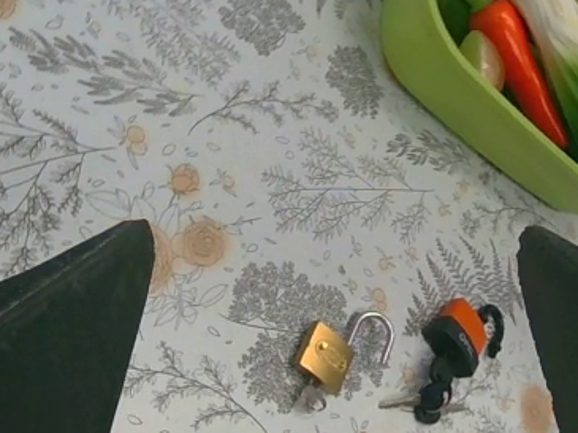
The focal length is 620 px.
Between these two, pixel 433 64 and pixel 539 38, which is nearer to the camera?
pixel 433 64

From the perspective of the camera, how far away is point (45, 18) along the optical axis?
13.64 inches

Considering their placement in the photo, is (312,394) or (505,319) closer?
(312,394)

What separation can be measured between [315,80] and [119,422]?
265 mm

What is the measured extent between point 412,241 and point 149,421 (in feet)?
0.781

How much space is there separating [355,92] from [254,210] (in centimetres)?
14.4

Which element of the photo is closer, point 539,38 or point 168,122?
point 168,122

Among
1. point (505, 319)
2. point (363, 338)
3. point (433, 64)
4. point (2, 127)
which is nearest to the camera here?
point (2, 127)

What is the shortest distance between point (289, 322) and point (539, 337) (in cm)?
27.1

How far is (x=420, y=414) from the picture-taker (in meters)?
0.438

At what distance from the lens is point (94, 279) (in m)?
0.121

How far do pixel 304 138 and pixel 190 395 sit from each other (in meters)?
0.187

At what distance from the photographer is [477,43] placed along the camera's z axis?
48.7 cm

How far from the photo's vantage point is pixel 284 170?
0.421 m

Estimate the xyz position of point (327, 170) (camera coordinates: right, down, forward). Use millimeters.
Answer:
(28, -33, 444)

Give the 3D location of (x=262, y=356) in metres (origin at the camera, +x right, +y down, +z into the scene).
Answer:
(-0.015, 0.082, 0.380)

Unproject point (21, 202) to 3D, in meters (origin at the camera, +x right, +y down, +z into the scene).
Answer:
(-0.132, -0.008, 0.319)

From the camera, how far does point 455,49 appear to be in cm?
43.6

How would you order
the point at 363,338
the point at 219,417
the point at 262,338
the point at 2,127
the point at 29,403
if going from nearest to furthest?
1. the point at 29,403
2. the point at 2,127
3. the point at 219,417
4. the point at 262,338
5. the point at 363,338

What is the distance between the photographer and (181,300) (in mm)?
357

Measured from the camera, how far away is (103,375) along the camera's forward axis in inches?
5.01

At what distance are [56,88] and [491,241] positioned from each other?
377 millimetres

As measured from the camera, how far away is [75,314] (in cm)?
11.3
